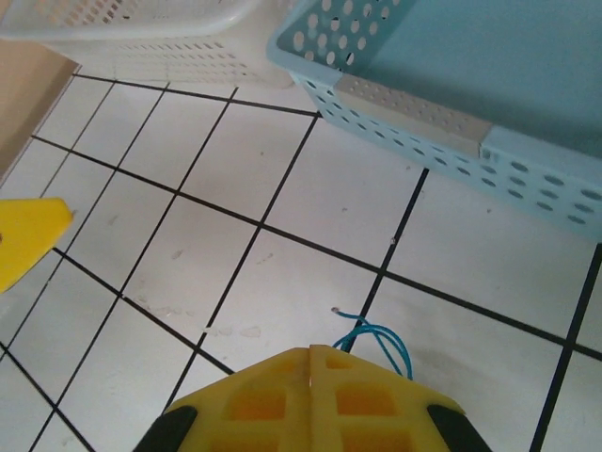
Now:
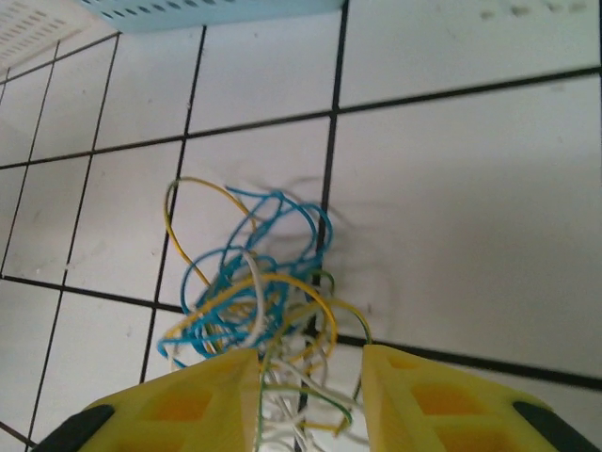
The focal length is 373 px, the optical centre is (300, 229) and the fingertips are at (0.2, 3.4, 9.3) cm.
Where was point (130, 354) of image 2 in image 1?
out of view
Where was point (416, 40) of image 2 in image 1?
out of view
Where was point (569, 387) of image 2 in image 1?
out of view
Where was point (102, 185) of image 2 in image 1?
[267, 265]
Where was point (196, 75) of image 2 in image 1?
[408, 211]
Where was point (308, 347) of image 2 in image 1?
out of view
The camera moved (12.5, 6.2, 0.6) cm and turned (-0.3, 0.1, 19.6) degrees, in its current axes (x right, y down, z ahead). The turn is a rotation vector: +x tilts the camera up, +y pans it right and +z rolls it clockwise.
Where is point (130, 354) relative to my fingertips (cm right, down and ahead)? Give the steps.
Match in image 1: out of view, so can't triangulate
Depth by eye ≈ 20.9 cm
Right of the camera ≈ -9.7 cm
Down from the camera ≈ 7.0 cm
From the fingertips = (right, down, depth) − fingertips = (-9.7, 7.0, 20.9) − (0.2, 3.4, 9.3) = (-9.9, 3.6, 11.6) cm
Is that point where the fingertips would close? no
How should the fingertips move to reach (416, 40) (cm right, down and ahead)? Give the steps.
Match in image 1: out of view, so can't triangulate
Depth by eye ≈ 15.8 cm
Right of the camera = (x − centre x) × depth ÷ focal length = (416 − 300) × 15.8 ÷ 373 = 4.9 cm
Down from the camera = (y − centre y) × depth ÷ focal length = (40 − 229) × 15.8 ÷ 373 = -8.0 cm
From the fingertips = (right, down, depth) − fingertips = (4.9, -8.0, 15.8) − (0.2, 3.4, 9.3) = (4.7, -11.4, 6.5) cm
Is that point where the fingertips would close? no
